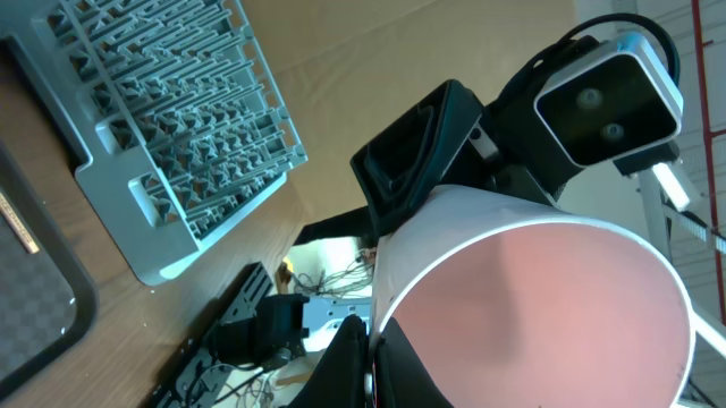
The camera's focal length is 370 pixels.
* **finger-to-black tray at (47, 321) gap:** 41.5 centimetres
